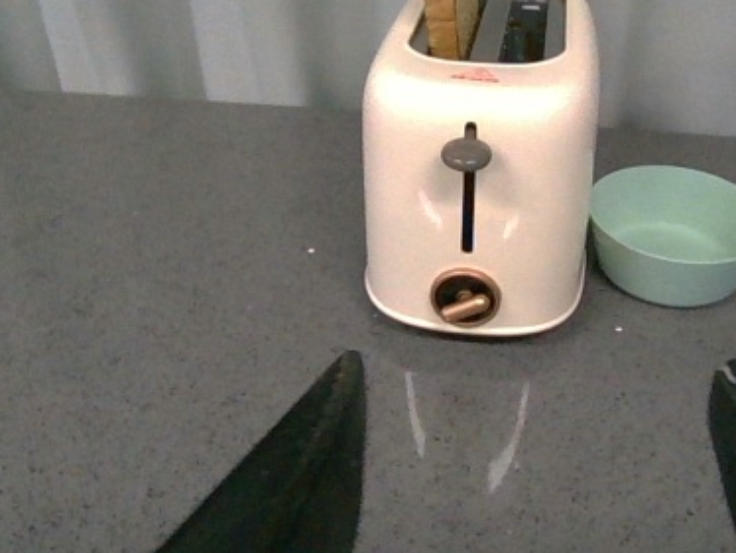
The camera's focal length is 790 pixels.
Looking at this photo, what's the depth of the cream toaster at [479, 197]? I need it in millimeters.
Its depth is about 396 mm.
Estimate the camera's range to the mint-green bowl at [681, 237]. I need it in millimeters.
538 mm.
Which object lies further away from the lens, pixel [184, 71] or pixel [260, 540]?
I'd go with pixel [184, 71].
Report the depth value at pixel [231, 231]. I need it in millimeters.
Pixel [231, 231] sits about 589 mm away.
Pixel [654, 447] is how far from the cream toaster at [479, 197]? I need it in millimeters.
Straight line: 157 mm.
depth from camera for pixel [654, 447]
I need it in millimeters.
It's about 397 mm away.
